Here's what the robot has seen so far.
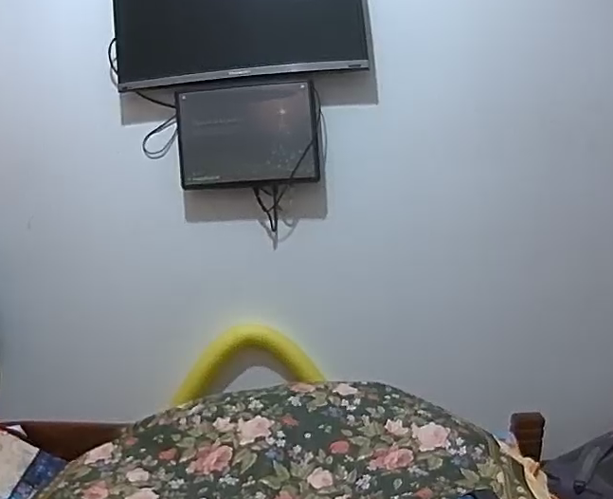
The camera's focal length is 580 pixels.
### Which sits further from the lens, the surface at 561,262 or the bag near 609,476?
the surface at 561,262

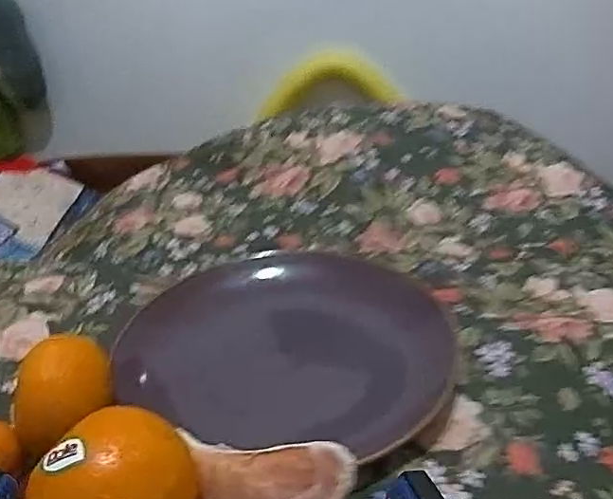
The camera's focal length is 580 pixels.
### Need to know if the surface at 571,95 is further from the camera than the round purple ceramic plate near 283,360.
yes

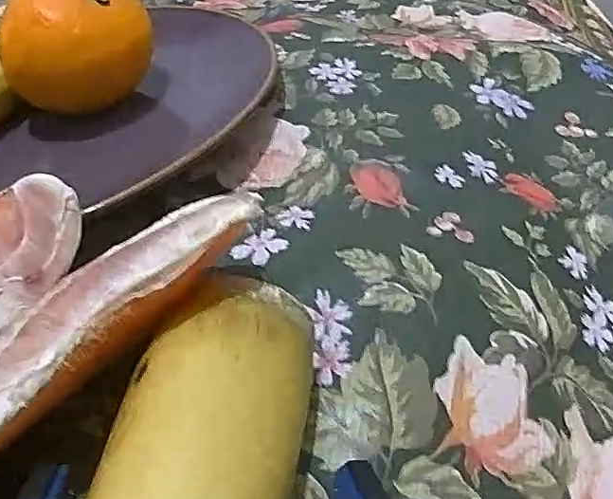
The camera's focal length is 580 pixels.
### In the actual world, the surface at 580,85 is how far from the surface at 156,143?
0.20 meters

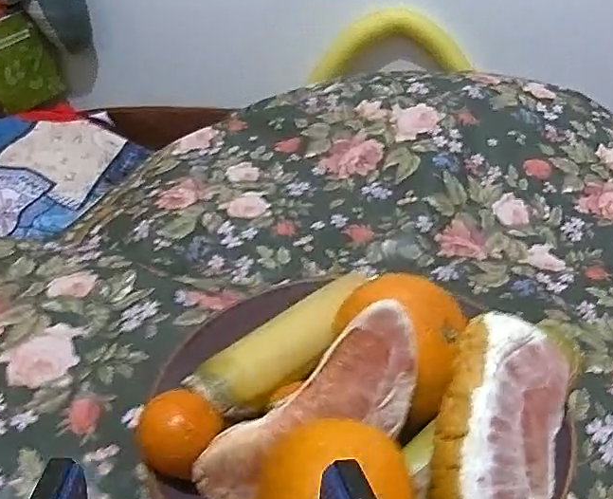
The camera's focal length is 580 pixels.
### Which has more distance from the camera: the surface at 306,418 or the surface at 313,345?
the surface at 313,345

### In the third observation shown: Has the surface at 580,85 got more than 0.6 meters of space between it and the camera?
no

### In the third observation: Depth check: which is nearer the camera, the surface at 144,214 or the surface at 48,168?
the surface at 144,214

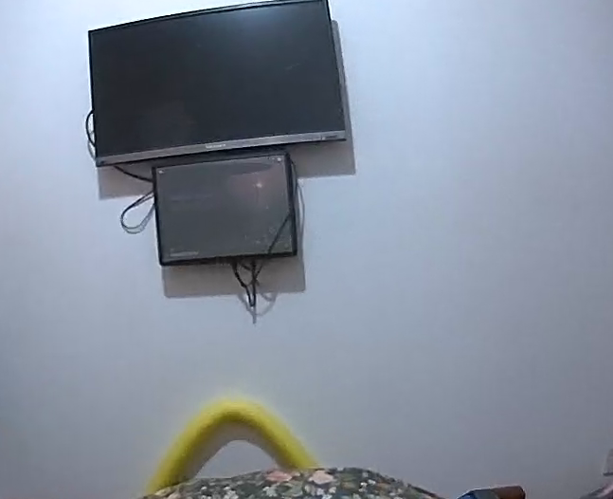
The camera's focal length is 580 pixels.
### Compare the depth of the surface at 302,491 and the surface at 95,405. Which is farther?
the surface at 95,405

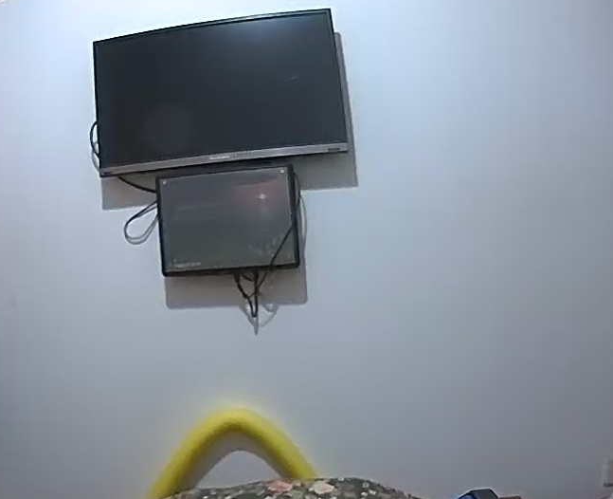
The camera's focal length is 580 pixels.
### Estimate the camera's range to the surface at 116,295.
1.71 meters

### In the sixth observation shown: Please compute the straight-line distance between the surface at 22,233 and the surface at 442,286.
1.31 meters

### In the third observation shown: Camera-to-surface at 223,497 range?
0.09 meters

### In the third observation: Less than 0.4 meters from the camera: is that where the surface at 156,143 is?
yes

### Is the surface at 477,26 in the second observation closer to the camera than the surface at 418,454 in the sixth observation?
yes

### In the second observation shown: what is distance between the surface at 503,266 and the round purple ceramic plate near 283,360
0.24 meters

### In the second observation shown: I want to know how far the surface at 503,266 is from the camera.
0.48 meters

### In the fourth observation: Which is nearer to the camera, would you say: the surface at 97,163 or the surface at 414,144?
the surface at 414,144

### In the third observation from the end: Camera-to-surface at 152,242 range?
0.48 meters

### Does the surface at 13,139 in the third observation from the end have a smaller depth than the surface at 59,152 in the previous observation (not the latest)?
yes

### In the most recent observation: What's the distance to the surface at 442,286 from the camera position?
1.69 meters

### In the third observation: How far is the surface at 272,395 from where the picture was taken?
0.11 meters

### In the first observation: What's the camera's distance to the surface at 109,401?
1.78 meters

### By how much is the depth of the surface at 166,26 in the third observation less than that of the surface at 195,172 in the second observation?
0.45 meters

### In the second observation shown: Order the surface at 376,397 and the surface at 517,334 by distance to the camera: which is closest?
the surface at 376,397

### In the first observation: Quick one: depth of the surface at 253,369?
1.73 meters

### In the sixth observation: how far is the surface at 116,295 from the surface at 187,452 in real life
0.52 meters

